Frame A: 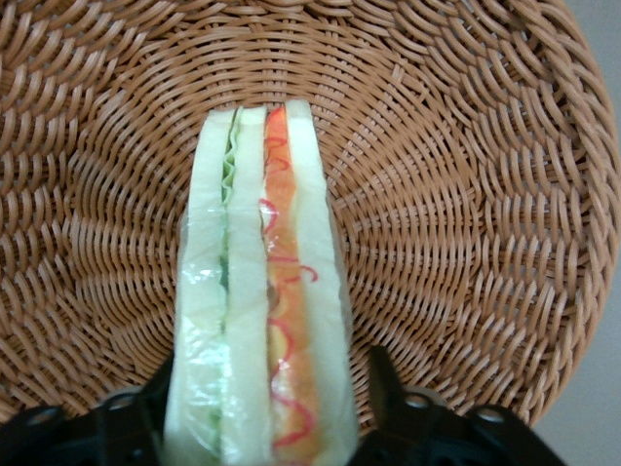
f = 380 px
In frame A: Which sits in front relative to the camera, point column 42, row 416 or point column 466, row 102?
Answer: point column 42, row 416
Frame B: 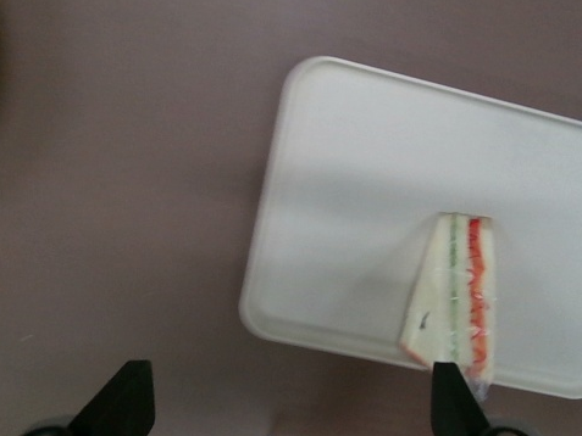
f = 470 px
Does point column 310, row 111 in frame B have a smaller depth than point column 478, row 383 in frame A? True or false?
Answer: false
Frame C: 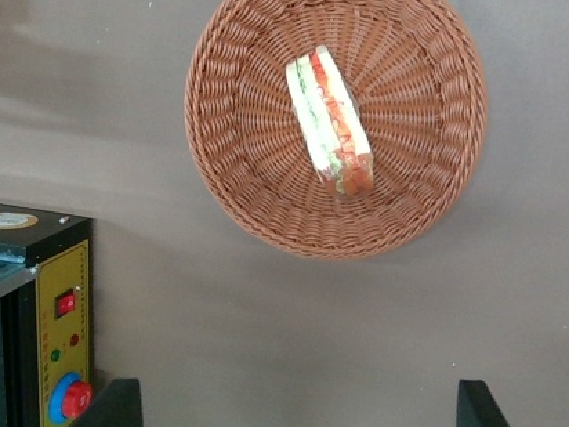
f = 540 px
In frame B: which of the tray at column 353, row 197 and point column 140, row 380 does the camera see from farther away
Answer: the tray at column 353, row 197
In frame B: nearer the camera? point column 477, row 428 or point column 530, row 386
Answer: point column 477, row 428
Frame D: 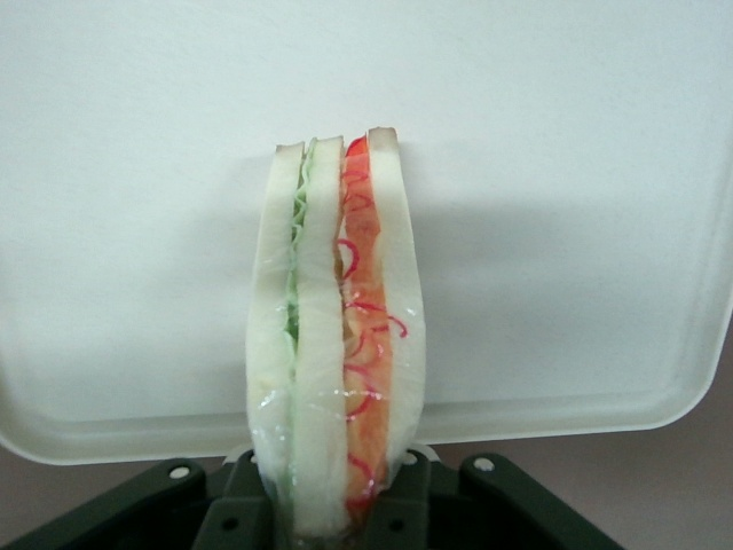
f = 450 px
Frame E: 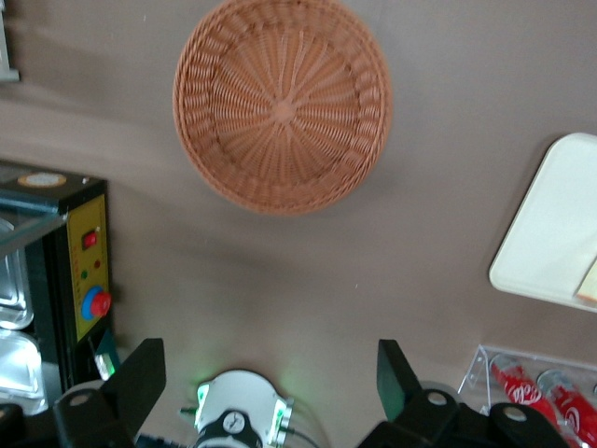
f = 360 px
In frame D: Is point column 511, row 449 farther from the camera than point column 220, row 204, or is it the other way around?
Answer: point column 511, row 449
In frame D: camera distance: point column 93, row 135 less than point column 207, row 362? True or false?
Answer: true
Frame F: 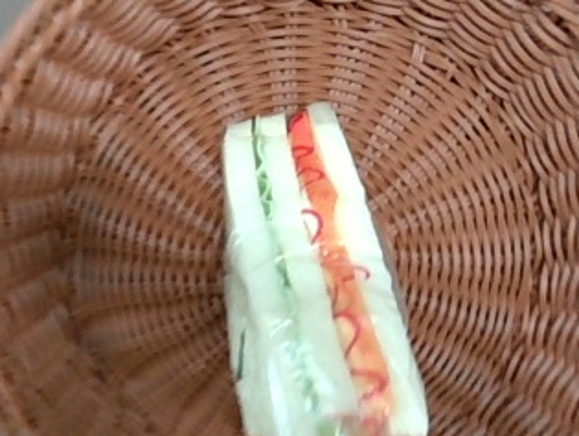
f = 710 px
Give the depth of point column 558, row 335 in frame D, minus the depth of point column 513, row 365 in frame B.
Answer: -226 millimeters
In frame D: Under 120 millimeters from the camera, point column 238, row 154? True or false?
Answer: false
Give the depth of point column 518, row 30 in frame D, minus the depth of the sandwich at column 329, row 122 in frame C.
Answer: -281 millimeters
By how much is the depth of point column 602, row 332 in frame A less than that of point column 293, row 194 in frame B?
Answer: 208 millimeters
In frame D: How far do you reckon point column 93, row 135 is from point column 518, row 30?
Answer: about 182 millimeters
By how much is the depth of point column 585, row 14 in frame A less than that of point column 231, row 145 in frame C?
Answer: 393 millimeters
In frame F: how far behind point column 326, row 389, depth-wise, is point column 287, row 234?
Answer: about 37 millimeters
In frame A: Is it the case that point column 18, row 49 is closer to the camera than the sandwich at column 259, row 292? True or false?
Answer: false
